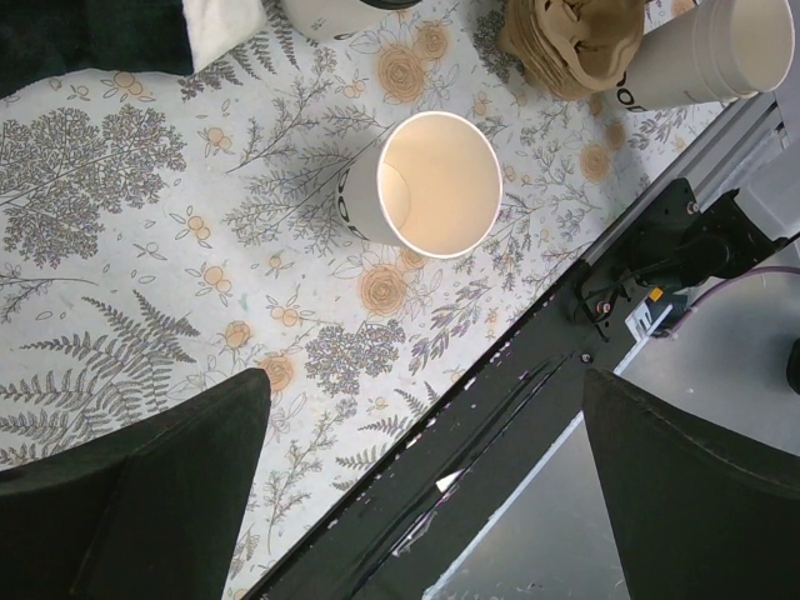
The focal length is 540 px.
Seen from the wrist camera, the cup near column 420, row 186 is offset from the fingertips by 11 mm left.
